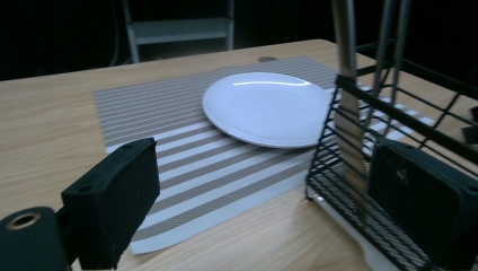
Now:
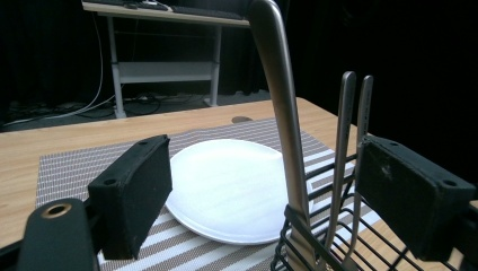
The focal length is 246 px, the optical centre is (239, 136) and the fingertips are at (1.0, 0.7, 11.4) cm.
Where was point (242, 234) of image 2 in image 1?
[284, 141]
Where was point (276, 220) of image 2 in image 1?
[313, 131]
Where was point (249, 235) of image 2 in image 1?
[292, 141]
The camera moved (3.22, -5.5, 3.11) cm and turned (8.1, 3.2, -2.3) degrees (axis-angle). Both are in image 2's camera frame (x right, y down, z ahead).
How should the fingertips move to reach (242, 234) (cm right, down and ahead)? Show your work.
In image 1: (284, 141)
Lens distortion: small
Corrected for the turn = (284, 141) rotated by (-8.1, -3.2, 2.3) degrees = (269, 177)
Disparity in y = 177 - 234 = -57 px
Pixels from centre = 177 - 136 = 41 px
Depth = (focal length * move down - pixels from centre * move ahead) / disparity = (246 * (-5.5) - 41 * 3.11) / (-57) = (-1353 - 127.51) / (-57) = -1480.51 / (-57) = 26.0 cm
Right of the camera = (x - centre x) * depth / focal length = (242 - 239) * 26.0 / 246 = 0.3 cm
Down from the camera = (y - centre y) * depth / focal length = (234 - 136) * 26.0 / 246 = 10.4 cm
From the fingertips = (right, down, depth) - fingertips = (0.3, 10.4, 26.0) - (1.0, 0.7, 11.4) = (-0.7, 9.7, 14.6) cm
If I closed now, would that point be between the fingertips? no
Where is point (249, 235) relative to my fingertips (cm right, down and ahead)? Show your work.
In image 1: (292, 141)
Lens distortion: small
Corrected for the turn = (292, 141) rotated by (-8.1, -3.2, 2.3) degrees = (277, 178)
Disparity in y = 178 - 235 = -57 px
Pixels from centre = 178 - 136 = 42 px
Depth = (focal length * move down - pixels from centre * move ahead) / disparity = (246 * (-5.5) - 42 * 3.11) / (-57) = (-1353 - 130.62) / (-57) = -1483.62 / (-57) = 26.0 cm
Right of the camera = (x - centre x) * depth / focal length = (249 - 239) * 26.0 / 246 = 1.1 cm
Down from the camera = (y - centre y) * depth / focal length = (235 - 136) * 26.0 / 246 = 10.5 cm
From the fingertips = (right, down, depth) - fingertips = (1.1, 10.5, 26.0) - (1.0, 0.7, 11.4) = (0.1, 9.8, 14.6) cm
If I closed now, would that point be between the fingertips? no
